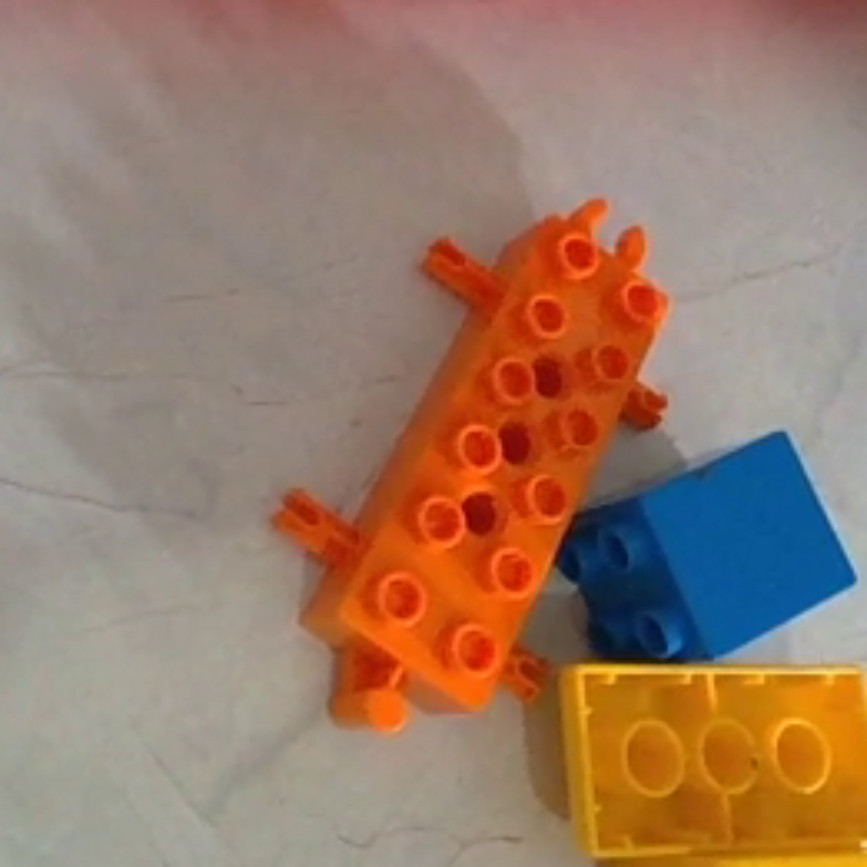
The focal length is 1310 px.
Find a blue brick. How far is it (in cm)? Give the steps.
Pixel: (709, 549)
Edge pixels: (586, 611), (825, 512)
Apparent span = sqrt((825 - 586)**2 + (611 - 512)**2) = 259 px
Actual span ~ 4.9 cm
Distance = focal length * actual span / apparent span = 1310 * 4.9 / 259 = 24.8 cm
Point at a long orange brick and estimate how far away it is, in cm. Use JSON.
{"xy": [503, 470], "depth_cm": 24.5}
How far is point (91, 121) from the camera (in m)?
0.26
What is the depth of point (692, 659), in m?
0.23
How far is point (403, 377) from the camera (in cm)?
26.5
